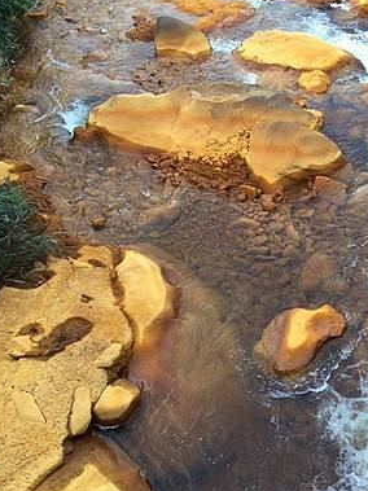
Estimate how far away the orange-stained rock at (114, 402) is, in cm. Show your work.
Edge pixels: (129, 380), (101, 426)
Actual size ≈ 28.2 cm
Apparent size = √((129 − 101)² + (426 − 380)²) = 54 px
Focal length ≈ 640 px
Depth = focal length × actual size / apparent size = 640 × 28.2 / 54 = 334.2 cm
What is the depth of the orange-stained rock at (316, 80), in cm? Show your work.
Edge pixels: (297, 82), (331, 82)
Actual size ≈ 32.8 cm
Apparent size = 331 − 297 = 34 px
Depth = focal length × actual size / apparent size = 640 × 32.8 / 34 = 617.4 cm
